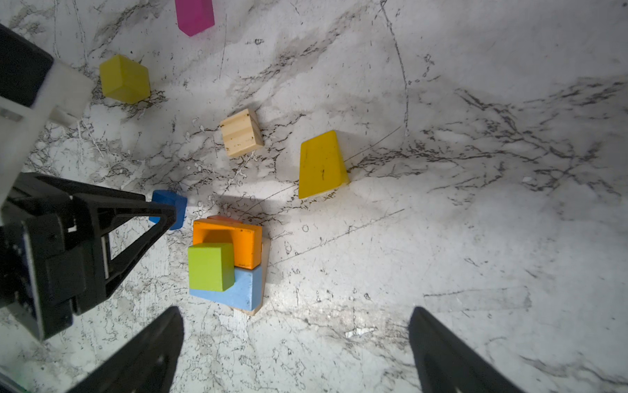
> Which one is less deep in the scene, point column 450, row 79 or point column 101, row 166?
point column 450, row 79
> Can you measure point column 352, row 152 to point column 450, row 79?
7.6 cm
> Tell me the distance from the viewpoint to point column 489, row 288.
16.0 cm
